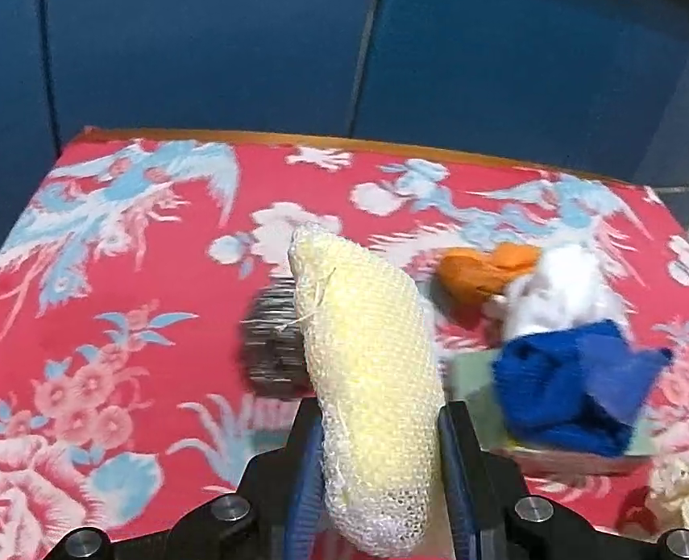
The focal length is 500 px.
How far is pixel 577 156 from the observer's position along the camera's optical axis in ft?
2.85

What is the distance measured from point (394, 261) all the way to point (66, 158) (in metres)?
0.28

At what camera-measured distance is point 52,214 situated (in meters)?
0.30

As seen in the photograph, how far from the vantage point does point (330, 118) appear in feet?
2.05

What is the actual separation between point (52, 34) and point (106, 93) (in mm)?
98

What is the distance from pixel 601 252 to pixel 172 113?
0.47 m

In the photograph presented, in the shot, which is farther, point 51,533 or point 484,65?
point 484,65

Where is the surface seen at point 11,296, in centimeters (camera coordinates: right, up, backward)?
(-19.9, -0.9, -24.8)

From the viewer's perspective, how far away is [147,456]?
0.20 meters

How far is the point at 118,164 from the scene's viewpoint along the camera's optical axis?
0.35m

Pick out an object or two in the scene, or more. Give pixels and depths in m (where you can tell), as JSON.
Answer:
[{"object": "yellow mesh-covered sponge", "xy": [370, 362]}, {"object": "red floral table", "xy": [76, 378], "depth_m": 0.220}, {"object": "steel scourer", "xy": [270, 345], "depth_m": 0.211}]

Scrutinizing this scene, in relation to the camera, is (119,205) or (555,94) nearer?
(119,205)

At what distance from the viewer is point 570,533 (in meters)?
0.07

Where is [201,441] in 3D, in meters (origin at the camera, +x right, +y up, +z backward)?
(-0.065, -0.072, -0.208)

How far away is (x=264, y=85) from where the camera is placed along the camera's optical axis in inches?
21.93

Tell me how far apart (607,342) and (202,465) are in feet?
0.61

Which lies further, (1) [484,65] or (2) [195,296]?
(1) [484,65]

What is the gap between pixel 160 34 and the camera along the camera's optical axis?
46.2 centimetres
